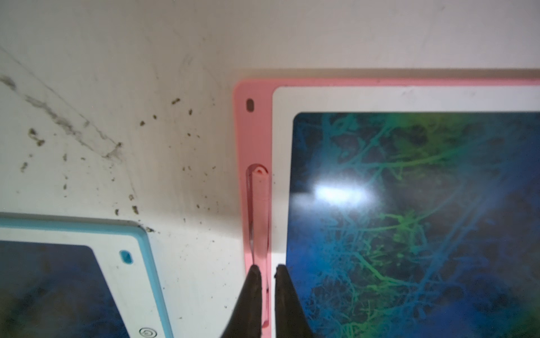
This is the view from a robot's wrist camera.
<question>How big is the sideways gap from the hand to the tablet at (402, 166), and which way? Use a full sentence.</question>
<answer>The arm's lateral step to align the jaws with the tablet at (402, 166) is 0.061 metres to the right.</answer>
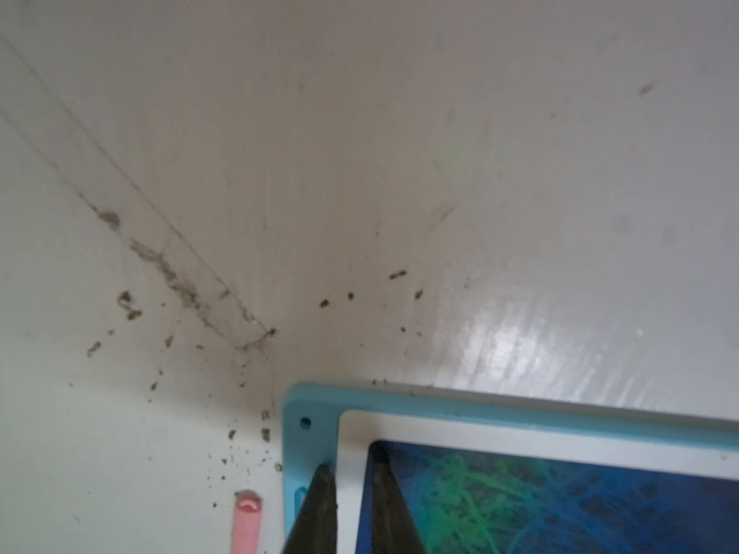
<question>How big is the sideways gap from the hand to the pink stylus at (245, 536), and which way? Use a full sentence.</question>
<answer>The arm's lateral step to align the jaws with the pink stylus at (245, 536) is 0.039 metres to the left.</answer>
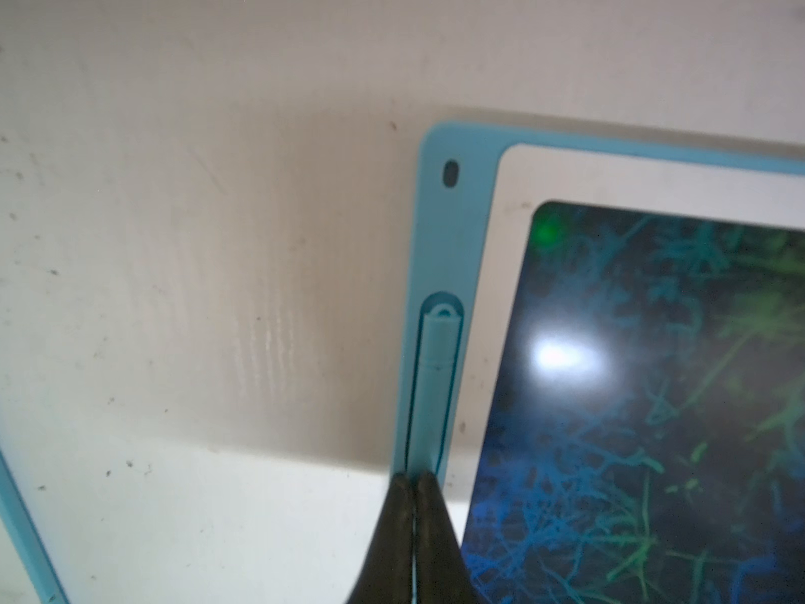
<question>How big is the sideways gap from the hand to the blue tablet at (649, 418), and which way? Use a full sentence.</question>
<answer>The arm's lateral step to align the jaws with the blue tablet at (649, 418) is 0.058 metres to the right.</answer>
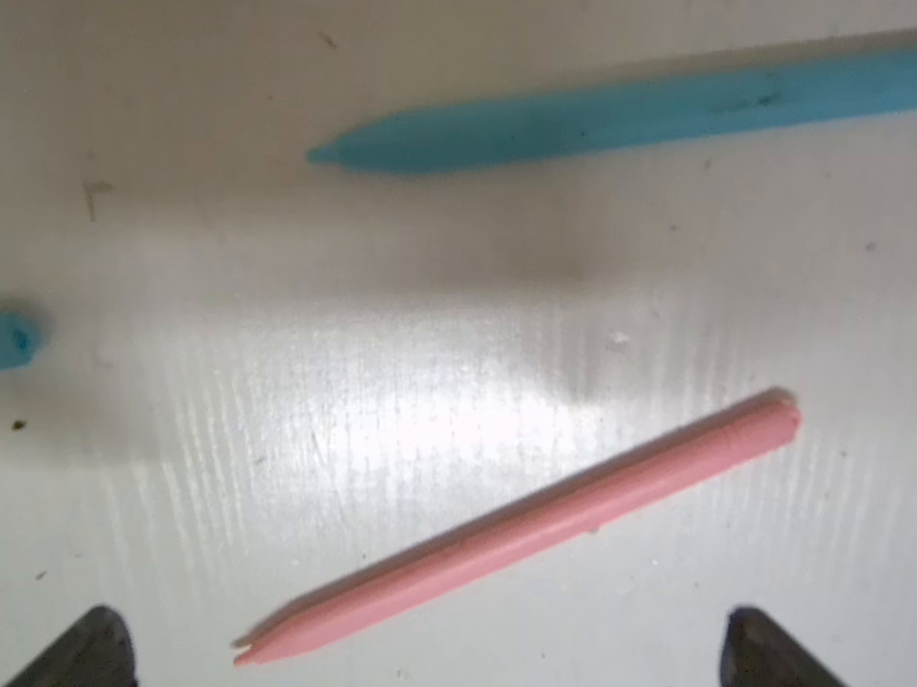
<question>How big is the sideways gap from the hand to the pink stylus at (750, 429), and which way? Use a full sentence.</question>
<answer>The arm's lateral step to align the jaws with the pink stylus at (750, 429) is 0.062 metres to the right.</answer>
